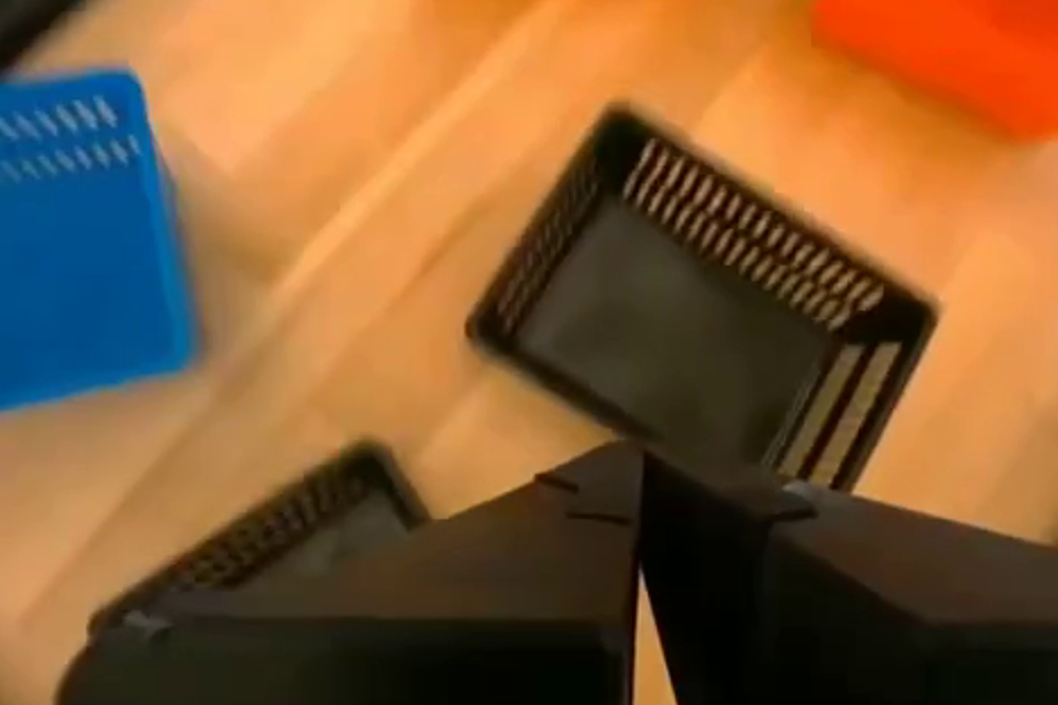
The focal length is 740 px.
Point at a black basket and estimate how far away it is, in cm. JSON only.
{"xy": [680, 304], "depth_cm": 34.1}
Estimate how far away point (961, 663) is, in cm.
3.6
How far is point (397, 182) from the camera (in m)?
0.332
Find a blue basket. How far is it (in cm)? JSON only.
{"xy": [10, 298], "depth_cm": 29.9}
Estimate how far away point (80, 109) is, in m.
0.278
